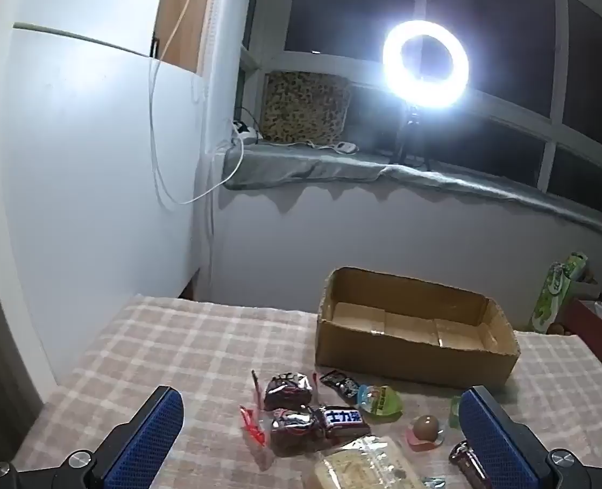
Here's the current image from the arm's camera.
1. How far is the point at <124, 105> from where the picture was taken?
0.412 m from the camera.
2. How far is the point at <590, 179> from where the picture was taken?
1.469 m from the camera.
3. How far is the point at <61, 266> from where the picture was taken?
0.316 m from the camera.
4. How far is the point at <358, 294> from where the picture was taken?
0.510 m from the camera.
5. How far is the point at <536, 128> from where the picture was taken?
1.407 m from the camera.
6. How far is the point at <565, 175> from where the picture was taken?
1.476 m from the camera.
